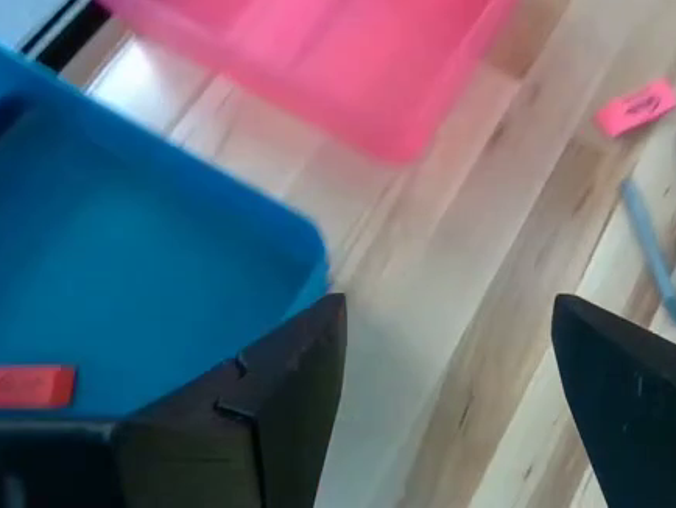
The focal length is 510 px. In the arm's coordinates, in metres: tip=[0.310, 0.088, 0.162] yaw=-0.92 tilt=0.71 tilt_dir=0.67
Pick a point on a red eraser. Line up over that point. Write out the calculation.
Red eraser: at (10, 385)
Where the gripper would land: (439, 381)
Error right in the picture ≈ -0.229 m
Error up in the picture ≈ -0.003 m
Picture right, in the arm's axes = (cos(yaw), sin(yaw)) = (cos(-0.92), sin(-0.92)) = (0.606, -0.796)
Picture up, in the arm's axes = (-sin(yaw), cos(yaw)) = (0.796, 0.606)
Move = error right × picture right + error up × picture up = -0.229 × (0.606, -0.796) + (-0.003) × (0.796, 0.606) = (-0.141, 0.180) m
New position = tip + move = (0.310, 0.088) + (-0.141, 0.180) = (0.169, 0.268) m
Distance to move = √((-0.141)² + 0.180²) = 0.229 m
Already lined up (within 0.02 m)? 0.229 ≥ 0.02, so no
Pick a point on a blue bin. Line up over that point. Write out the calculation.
Blue bin: at (114, 265)
Where the gripper would land: (439, 381)
Error right in the picture ≈ -0.190 m
Error up in the picture ≈ 0.066 m
Picture right, in the arm's axes = (cos(yaw), sin(yaw)) = (cos(-0.92), sin(-0.92)) = (0.606, -0.796)
Picture up, in the arm's axes = (-sin(yaw), cos(yaw)) = (0.796, 0.606)
Move = error right × picture right + error up × picture up = -0.190 × (0.606, -0.796) + 0.066 × (0.796, 0.606) = (-0.063, 0.191) m
New position = tip + move = (0.310, 0.088) + (-0.063, 0.191) = (0.247, 0.279) m
Distance to move = √((-0.063)² + 0.191²) = 0.201 m
Already lined up (within 0.02 m)? 0.201 ≥ 0.02, so no
